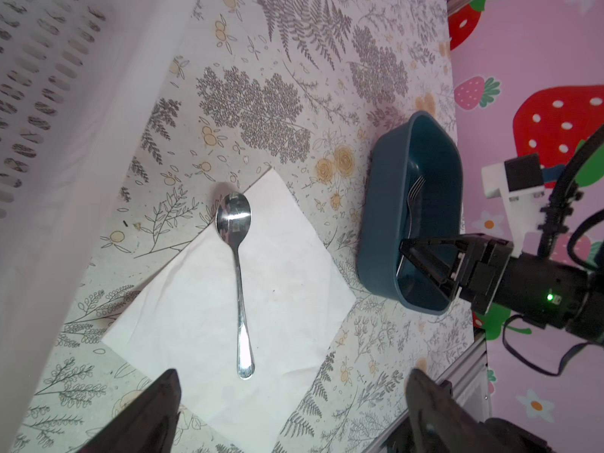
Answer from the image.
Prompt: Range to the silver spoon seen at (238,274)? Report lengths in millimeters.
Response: 238 millimeters.

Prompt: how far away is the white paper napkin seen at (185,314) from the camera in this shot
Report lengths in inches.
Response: 8.2 inches.

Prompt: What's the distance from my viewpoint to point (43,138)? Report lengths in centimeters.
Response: 16.3 centimeters.

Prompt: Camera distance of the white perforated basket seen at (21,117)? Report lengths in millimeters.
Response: 156 millimeters.

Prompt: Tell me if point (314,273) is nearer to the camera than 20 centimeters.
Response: No.

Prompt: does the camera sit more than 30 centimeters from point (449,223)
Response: Yes.

